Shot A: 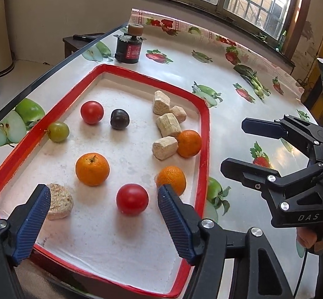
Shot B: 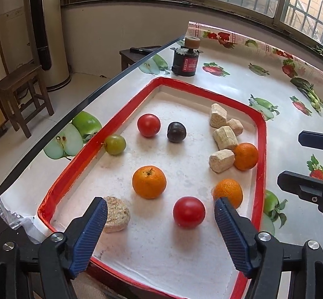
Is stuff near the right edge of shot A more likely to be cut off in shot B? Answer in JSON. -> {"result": "yes"}
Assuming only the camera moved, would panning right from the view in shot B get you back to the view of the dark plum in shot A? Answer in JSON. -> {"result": "yes"}
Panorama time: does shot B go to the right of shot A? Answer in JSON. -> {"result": "no"}
